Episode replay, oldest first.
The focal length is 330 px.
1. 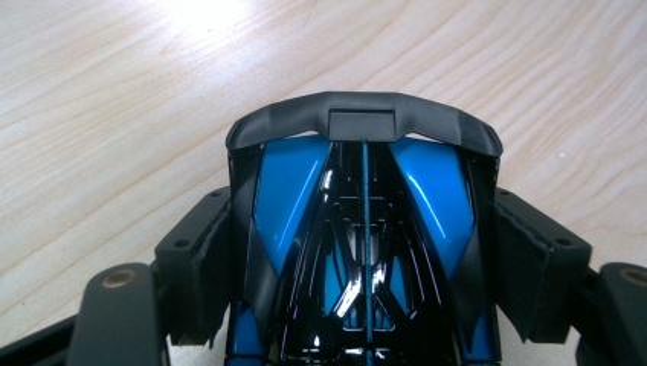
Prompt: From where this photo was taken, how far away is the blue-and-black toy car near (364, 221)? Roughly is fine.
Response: about 8 cm

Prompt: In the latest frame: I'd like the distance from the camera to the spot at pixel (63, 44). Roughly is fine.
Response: about 14 cm

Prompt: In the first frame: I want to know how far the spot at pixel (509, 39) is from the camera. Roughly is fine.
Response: about 15 cm

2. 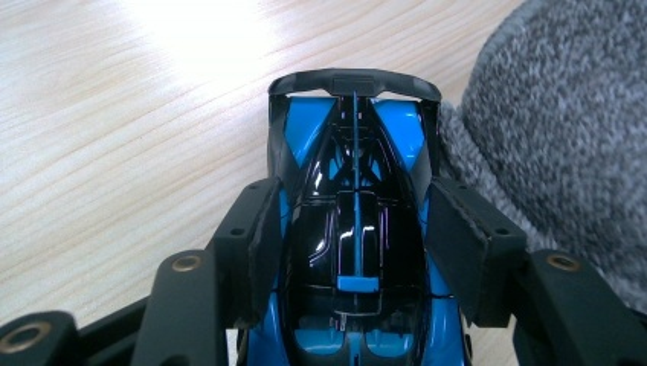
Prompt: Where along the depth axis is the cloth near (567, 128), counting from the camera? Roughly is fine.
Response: about 11 cm

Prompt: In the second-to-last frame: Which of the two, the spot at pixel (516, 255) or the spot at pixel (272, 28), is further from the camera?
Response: the spot at pixel (272, 28)

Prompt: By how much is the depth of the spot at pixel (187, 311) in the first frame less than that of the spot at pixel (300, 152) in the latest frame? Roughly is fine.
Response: 4 cm

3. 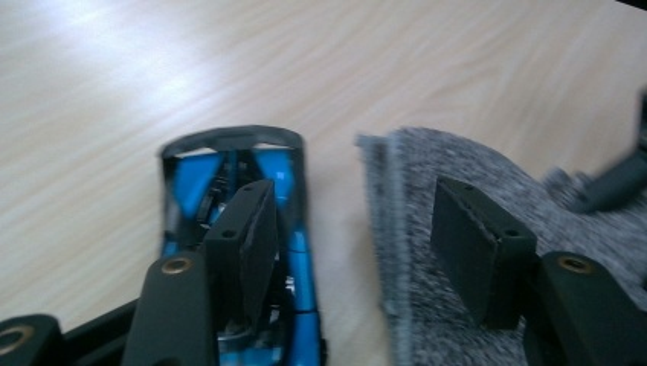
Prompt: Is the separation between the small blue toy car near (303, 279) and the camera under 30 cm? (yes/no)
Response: yes

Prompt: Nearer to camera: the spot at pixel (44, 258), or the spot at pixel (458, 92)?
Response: the spot at pixel (44, 258)

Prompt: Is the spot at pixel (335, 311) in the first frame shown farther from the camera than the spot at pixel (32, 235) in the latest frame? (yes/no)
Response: no

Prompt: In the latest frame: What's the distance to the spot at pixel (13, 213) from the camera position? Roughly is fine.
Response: about 17 cm

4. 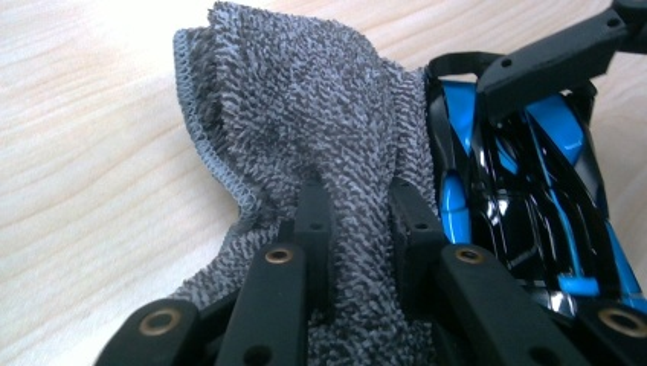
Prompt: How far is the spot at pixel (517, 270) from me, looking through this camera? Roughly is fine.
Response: about 10 cm

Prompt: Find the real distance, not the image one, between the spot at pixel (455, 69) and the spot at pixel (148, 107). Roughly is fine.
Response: about 12 cm

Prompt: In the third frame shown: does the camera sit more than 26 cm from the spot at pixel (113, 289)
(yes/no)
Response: no

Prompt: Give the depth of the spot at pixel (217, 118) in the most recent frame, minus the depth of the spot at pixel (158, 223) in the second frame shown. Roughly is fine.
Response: -5 cm

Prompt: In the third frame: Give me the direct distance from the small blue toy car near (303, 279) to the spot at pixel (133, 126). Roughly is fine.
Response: about 15 cm

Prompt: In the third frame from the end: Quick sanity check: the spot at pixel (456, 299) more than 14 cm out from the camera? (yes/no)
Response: no

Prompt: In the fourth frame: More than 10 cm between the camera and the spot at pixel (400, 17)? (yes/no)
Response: yes

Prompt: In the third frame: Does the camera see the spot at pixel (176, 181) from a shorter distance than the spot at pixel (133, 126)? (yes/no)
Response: yes

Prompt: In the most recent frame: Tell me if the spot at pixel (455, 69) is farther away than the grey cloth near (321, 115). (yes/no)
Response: yes

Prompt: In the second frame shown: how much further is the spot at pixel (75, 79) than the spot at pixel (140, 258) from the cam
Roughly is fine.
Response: about 5 cm

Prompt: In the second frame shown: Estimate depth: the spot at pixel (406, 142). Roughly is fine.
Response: about 11 cm

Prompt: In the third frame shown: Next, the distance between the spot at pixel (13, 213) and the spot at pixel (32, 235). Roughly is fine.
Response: about 2 cm

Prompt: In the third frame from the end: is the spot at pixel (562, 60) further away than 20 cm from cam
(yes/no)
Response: no

